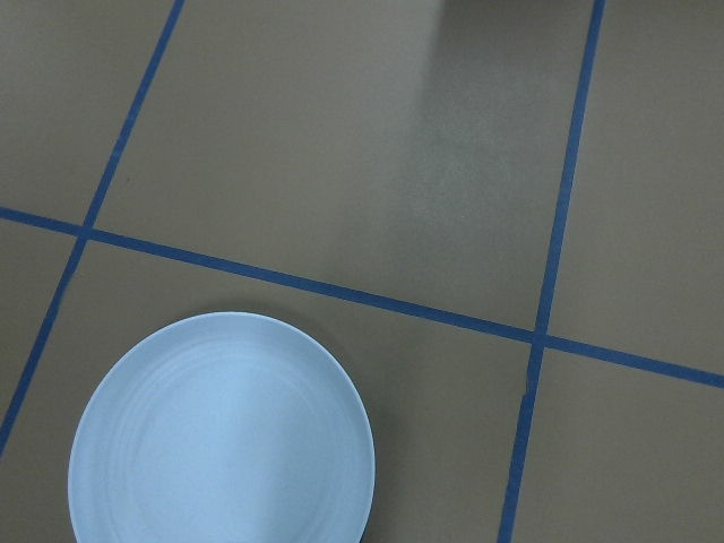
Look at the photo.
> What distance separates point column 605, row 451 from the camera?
Maybe 40.2cm.
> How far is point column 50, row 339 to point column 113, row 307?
It's about 6.0cm.
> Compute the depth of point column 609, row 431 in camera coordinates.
The camera is 40.6cm from point column 609, row 431.
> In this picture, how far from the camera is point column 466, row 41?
The camera is 49.8cm from point column 466, row 41.
